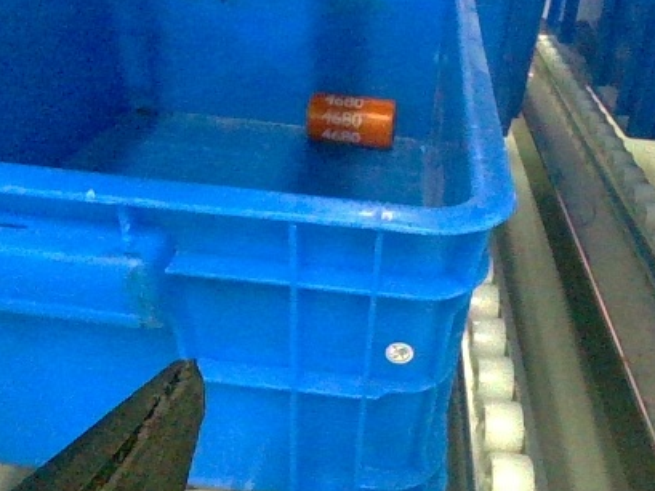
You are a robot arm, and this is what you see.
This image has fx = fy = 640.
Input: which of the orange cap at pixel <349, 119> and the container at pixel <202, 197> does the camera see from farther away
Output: the orange cap
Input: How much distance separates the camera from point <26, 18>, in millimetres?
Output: about 475 millimetres
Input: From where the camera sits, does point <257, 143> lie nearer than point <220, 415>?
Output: no
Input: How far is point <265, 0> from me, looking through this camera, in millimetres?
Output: about 568 millimetres
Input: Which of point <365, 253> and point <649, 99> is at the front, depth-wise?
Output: point <365, 253>
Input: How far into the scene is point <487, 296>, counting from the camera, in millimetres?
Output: about 442 millimetres
